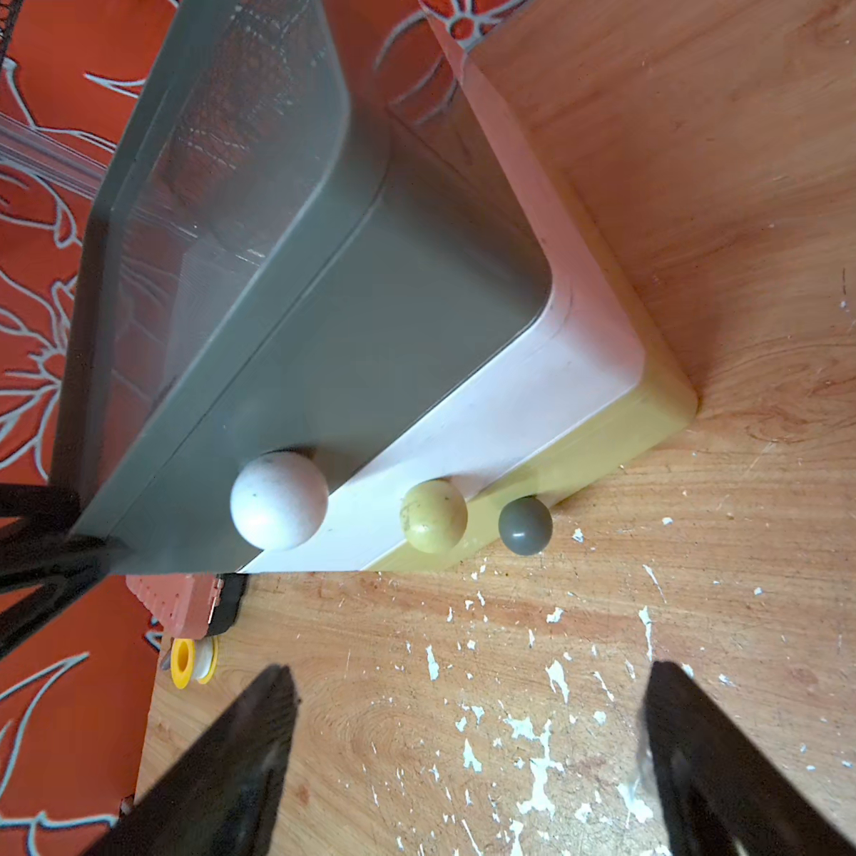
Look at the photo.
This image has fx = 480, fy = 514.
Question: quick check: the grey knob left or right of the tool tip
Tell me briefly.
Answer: Confirmed: right.

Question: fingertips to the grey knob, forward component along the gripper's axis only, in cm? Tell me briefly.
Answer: 13.9 centimeters ahead.

